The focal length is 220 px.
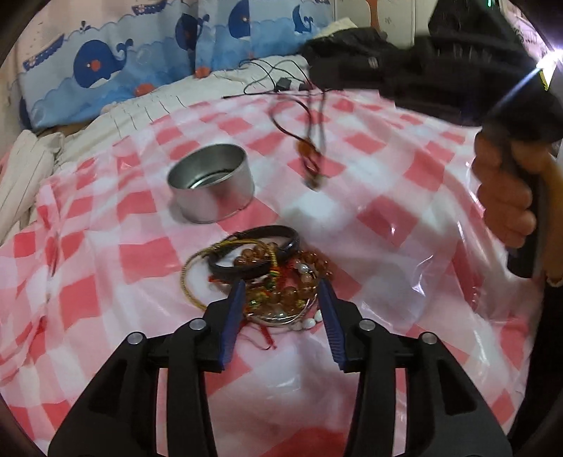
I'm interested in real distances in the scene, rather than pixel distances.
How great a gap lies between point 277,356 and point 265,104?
0.51 meters

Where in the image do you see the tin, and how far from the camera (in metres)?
(213, 186), 0.206 metres

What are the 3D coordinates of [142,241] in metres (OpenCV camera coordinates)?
(-0.142, 0.013, 0.191)

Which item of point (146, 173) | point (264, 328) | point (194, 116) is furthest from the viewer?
point (194, 116)

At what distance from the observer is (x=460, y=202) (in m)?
0.20

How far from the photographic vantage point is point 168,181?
219mm

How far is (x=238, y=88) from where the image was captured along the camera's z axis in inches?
23.99

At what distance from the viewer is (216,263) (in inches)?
7.06

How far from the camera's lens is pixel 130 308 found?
132 millimetres

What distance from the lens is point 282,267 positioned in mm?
168

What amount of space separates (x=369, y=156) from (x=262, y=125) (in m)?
0.21

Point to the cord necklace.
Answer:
(310, 155)

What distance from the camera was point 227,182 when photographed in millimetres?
211

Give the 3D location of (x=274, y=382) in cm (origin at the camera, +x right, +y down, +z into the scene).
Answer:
(-0.4, 9.8, 11.4)

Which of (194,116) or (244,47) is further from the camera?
(244,47)

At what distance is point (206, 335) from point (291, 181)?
0.21 m

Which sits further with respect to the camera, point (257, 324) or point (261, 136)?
point (261, 136)

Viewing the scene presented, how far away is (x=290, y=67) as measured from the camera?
2.319 feet

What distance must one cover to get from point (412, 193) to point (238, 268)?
22.1cm
